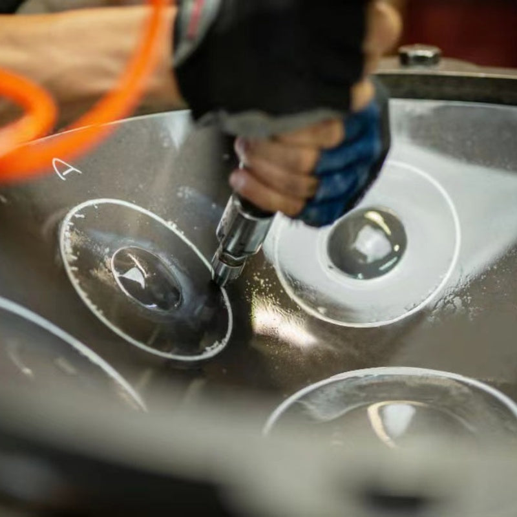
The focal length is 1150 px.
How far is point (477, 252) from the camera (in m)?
0.946
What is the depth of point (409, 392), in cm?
88.5
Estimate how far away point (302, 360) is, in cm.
89.7
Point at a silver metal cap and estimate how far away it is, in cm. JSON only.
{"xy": [419, 55], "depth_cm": 103.8}
